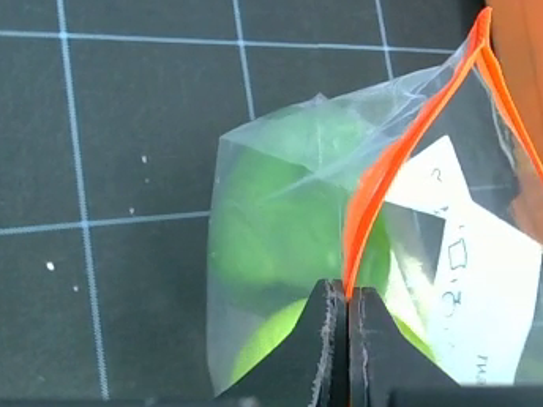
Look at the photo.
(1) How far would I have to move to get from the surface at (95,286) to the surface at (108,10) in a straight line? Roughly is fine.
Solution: 160mm
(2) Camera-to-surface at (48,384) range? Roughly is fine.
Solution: 329mm
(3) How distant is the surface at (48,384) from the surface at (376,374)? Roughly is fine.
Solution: 280mm
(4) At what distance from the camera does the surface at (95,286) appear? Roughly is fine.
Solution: 346mm
